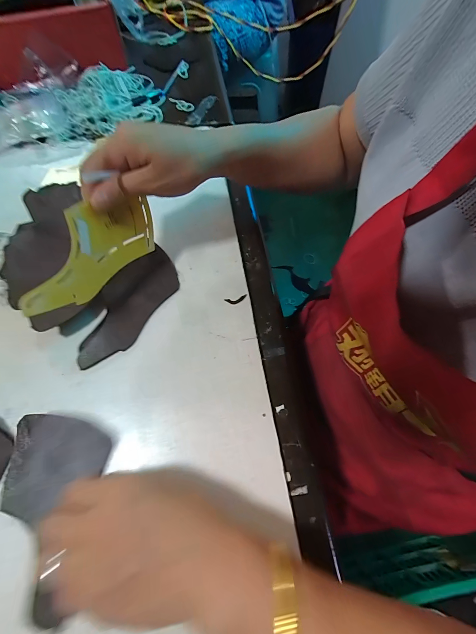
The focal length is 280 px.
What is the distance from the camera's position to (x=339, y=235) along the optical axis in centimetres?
130.2

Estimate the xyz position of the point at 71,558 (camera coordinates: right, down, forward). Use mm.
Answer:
(-106, 154, 180)

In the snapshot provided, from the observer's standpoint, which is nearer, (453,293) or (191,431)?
(453,293)

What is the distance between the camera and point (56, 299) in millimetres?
255

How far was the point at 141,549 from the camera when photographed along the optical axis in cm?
17.4

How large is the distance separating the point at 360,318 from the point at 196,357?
163 millimetres

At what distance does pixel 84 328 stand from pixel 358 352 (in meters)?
0.302

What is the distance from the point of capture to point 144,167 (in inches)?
9.41

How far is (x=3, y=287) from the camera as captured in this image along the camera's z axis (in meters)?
0.334

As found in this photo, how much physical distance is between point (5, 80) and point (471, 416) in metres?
0.811

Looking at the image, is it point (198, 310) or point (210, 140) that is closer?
point (210, 140)

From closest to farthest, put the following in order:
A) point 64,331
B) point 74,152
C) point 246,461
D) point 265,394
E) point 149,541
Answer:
point 149,541, point 246,461, point 265,394, point 64,331, point 74,152

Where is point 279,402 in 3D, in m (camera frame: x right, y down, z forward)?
(0.041, 0.085, 0.284)

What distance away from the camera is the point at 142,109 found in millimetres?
478

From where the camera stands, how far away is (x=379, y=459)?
316 millimetres

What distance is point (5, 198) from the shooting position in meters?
0.404

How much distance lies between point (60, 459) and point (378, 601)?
0.264 m

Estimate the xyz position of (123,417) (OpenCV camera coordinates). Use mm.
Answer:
(-110, 96, 271)

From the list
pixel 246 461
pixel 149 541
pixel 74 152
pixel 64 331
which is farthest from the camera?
pixel 74 152

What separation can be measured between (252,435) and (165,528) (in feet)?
0.353

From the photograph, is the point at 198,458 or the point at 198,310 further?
the point at 198,310

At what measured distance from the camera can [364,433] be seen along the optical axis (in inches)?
12.54

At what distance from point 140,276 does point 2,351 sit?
16.6cm
